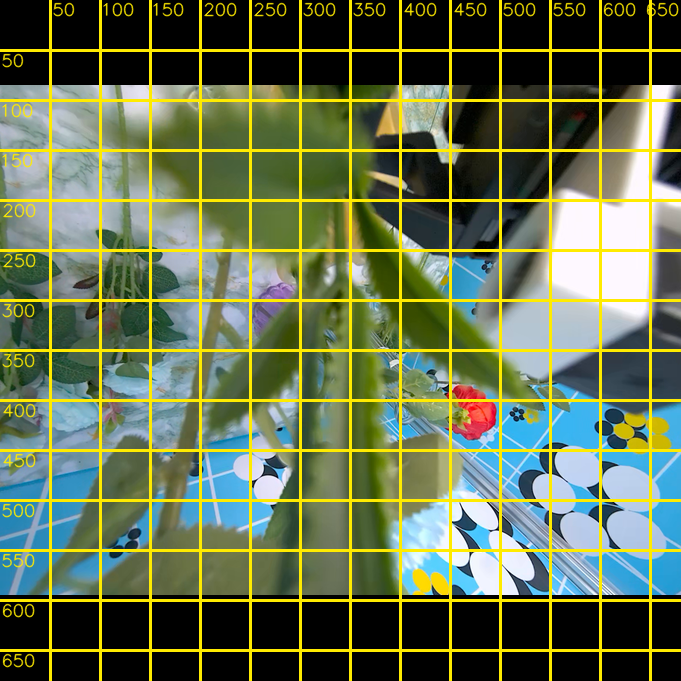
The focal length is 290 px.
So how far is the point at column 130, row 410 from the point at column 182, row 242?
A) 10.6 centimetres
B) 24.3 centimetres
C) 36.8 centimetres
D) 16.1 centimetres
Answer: B
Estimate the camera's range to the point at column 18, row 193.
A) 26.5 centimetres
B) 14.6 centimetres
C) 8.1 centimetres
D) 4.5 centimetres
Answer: A
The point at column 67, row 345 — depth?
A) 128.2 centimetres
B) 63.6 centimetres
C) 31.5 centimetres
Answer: C
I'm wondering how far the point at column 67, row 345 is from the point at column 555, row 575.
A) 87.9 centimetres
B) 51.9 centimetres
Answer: A
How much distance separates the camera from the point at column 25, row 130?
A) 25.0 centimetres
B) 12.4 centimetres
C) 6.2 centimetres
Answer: A
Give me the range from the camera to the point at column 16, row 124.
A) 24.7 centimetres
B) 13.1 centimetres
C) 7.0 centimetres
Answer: A
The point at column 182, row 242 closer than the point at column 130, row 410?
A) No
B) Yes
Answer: B
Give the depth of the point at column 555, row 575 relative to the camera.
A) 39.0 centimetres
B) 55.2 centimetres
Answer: B
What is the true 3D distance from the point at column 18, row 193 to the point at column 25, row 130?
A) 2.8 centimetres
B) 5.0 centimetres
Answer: B
